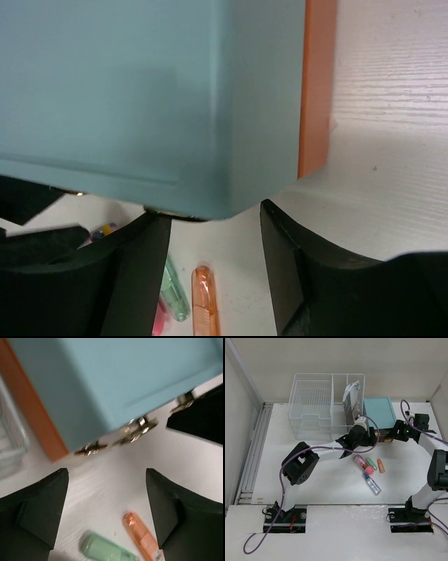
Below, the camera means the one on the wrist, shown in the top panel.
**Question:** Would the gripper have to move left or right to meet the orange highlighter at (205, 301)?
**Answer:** Left, no doubt.

